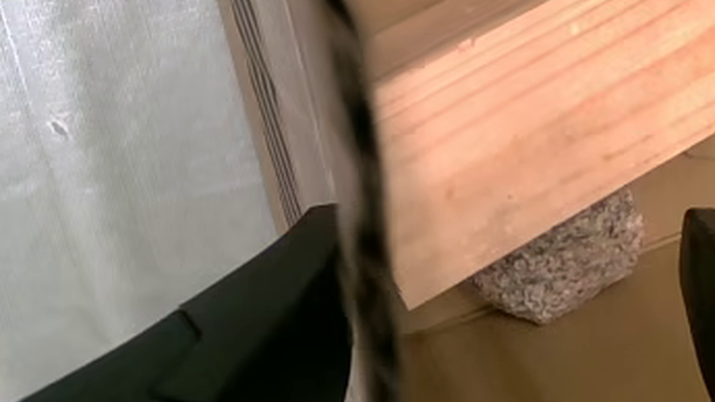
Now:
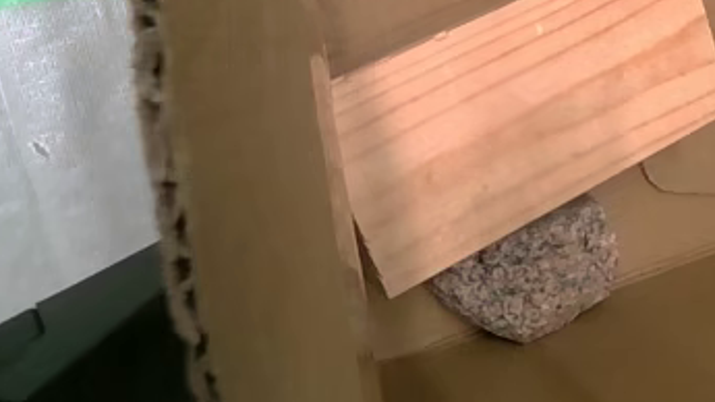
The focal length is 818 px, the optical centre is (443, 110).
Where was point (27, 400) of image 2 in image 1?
on the gripper
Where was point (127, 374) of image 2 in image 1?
on the gripper
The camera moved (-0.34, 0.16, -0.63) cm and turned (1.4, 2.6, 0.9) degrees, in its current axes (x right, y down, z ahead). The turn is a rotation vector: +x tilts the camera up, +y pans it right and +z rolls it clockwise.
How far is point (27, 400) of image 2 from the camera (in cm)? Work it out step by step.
In image 1: it moves with the camera, so can't triangulate
Estimated depth ≈ 5.8 cm
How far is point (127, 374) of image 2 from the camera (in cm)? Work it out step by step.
In image 1: it moves with the camera, so can't triangulate
Estimated depth ≈ 7.1 cm
